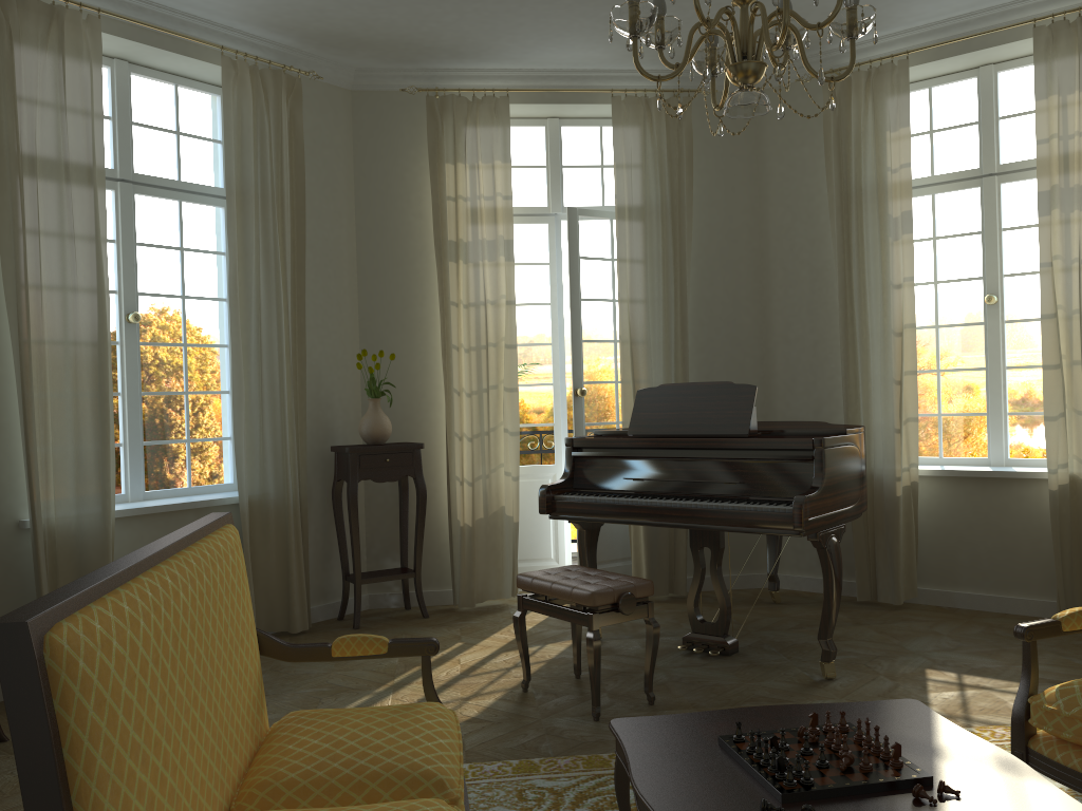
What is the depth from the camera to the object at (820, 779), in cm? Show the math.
Opposite edges: (740, 767), (934, 777)
Physical size across the line of sight ≈ 45.8 cm
Size in the image = √((934 - 740)² + (777 - 767)²) = 194 px
Focal length ≈ 940 px
Distance = focal length × physical size / size in the image = 940 × 45.8 / 194 = 221.9 cm
